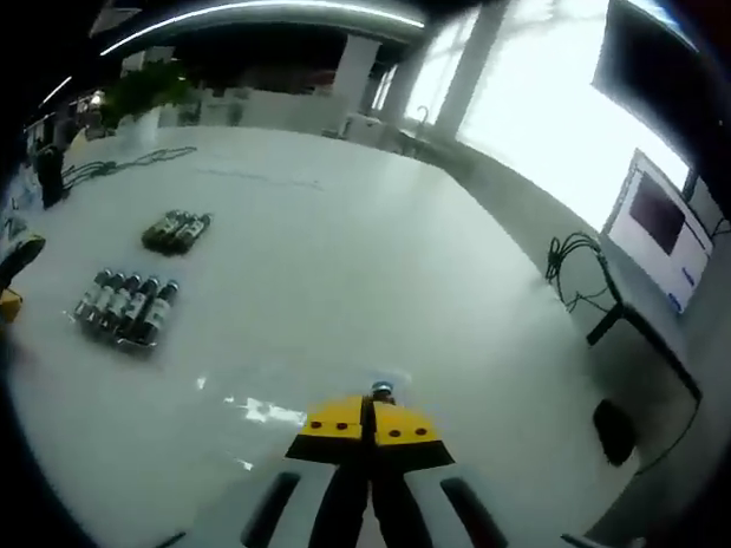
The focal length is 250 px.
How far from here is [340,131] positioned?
255.8 cm

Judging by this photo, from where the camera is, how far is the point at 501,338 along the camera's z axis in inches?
9.85

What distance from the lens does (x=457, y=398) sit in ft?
0.590

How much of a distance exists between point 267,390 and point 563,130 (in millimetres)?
1332

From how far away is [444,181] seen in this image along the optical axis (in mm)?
792

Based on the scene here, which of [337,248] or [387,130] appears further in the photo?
[387,130]

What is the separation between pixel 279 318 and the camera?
0.202 m

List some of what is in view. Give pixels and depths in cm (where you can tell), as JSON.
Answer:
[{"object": "single bottle", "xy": [382, 392]}, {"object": "loose bottles", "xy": [175, 230], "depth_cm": 22.6}, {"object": "box", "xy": [122, 307]}]

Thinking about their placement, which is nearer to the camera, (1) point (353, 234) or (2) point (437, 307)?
(2) point (437, 307)

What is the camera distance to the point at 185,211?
261 millimetres

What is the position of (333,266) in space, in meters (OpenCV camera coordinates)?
(-0.035, -0.009, 0.277)

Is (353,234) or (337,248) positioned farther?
(353,234)

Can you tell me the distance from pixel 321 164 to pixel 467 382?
0.562m

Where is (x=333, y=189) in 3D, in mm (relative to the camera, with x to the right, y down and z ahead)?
(-62, -161, 457)

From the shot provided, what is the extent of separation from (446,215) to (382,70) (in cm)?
485.8

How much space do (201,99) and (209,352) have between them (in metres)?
4.753

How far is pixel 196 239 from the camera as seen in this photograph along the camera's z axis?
246mm

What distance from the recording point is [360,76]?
342.3 centimetres
